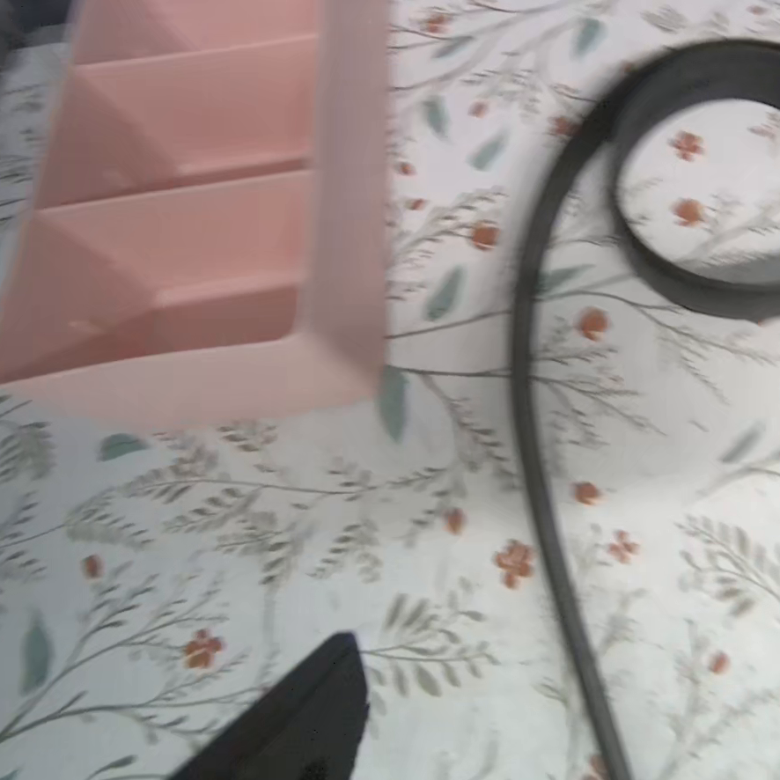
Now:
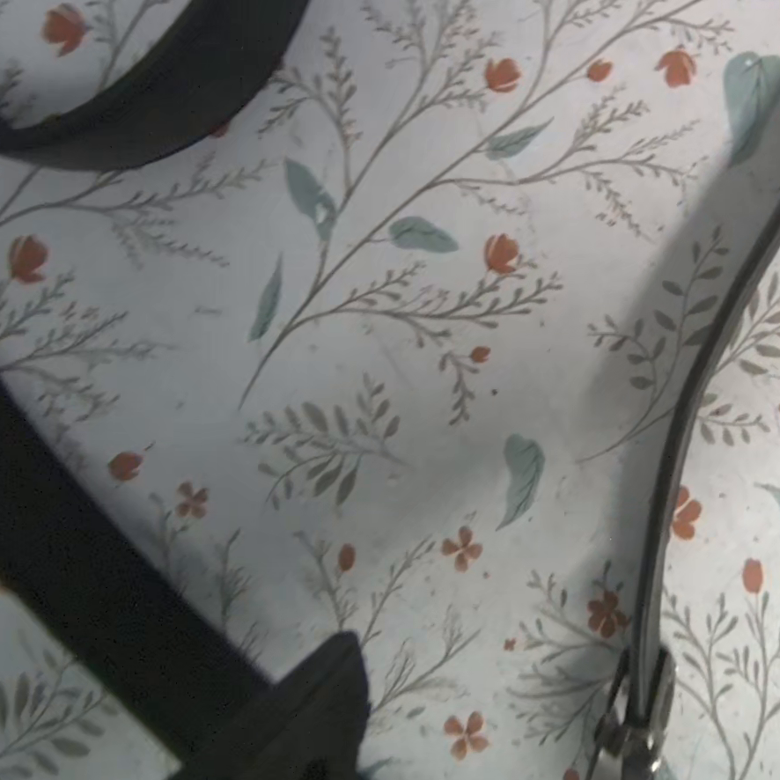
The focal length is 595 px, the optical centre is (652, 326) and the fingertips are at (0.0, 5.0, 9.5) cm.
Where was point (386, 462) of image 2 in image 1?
out of view
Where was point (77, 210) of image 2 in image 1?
[641, 313]
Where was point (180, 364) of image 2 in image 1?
[661, 448]
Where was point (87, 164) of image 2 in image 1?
[666, 292]
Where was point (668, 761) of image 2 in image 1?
out of view
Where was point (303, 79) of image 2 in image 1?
out of view
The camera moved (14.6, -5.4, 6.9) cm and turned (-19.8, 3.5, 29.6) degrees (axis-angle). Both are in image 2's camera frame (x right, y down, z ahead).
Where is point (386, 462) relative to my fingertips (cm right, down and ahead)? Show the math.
Same point in image 1: out of view, so can't triangulate
Depth ≈ 19.0 cm
Right of the camera ≈ -8.5 cm
Down from the camera ≈ 4.1 cm
Offset = (right, down, depth) - fingertips = (-8.5, 4.1, 19.0) - (0.0, 5.0, 9.5) = (-8.5, -0.9, 9.5) cm
Between the fingers? no
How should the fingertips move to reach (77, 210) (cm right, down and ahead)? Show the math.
Same point in image 1: (641, 313)
Lens distortion: small
Without the rotation = (641, 313) rotated by (19.8, -3.5, -29.6) degrees = (544, 124)
Parallax in x = 544 - 77 = 467 px
Pixels from centre = 544 - 652 = -108 px
Depth = (focal length · move right - pixels from centre · move ahead) / parallax = (595 · 14.6 - (-108) · 6.9) / 467 = (8687 - (-745.2)) / 467 = 9432.2 / 467 = 20.2 cm
Right of the camera ≈ -19.6 cm
Down from the camera ≈ -3.7 cm
Offset = (right, down, depth) - fingertips = (-19.6, -3.7, 20.2) - (0.0, 5.0, 9.5) = (-19.6, -8.7, 10.7) cm
Between the fingers? no
